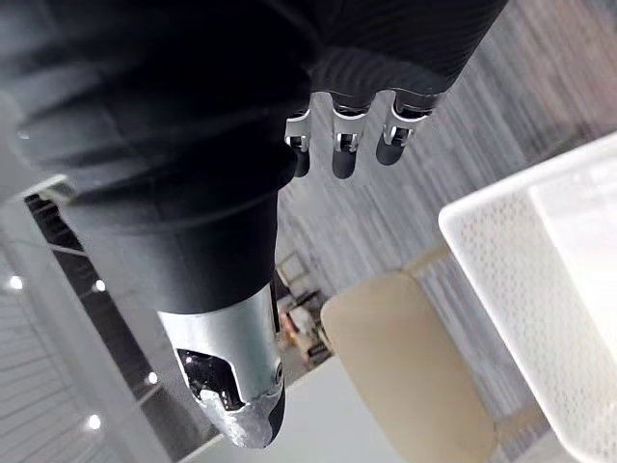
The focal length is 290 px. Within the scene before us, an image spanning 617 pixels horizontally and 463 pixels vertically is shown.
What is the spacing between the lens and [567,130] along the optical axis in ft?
2.203

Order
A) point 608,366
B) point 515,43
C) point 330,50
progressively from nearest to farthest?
point 330,50 → point 608,366 → point 515,43

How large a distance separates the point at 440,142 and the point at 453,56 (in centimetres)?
107.5

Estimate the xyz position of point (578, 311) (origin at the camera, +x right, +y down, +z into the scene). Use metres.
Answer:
(0.357, 0.088, 0.373)

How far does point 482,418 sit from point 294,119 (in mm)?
611

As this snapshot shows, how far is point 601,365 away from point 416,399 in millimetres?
270

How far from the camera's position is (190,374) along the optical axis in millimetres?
69

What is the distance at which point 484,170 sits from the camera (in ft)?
3.006

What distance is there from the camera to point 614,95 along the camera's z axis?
56.5cm

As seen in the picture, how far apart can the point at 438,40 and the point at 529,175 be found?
0.245 meters

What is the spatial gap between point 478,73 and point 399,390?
819mm

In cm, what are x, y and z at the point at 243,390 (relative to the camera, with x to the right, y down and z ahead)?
(-1.4, 3.6, 7.1)

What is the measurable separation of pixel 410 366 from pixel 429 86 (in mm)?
539

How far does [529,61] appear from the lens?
2.189ft

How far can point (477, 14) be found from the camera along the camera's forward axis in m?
0.066

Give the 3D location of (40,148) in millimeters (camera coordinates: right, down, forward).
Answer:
(-40, -14, 44)

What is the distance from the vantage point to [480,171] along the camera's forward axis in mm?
933

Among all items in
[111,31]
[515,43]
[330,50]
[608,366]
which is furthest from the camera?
[515,43]

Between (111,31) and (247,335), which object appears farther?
(247,335)

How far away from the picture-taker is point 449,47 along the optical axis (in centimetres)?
7.6

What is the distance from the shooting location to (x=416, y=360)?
52.8cm

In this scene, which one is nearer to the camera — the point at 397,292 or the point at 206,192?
the point at 206,192
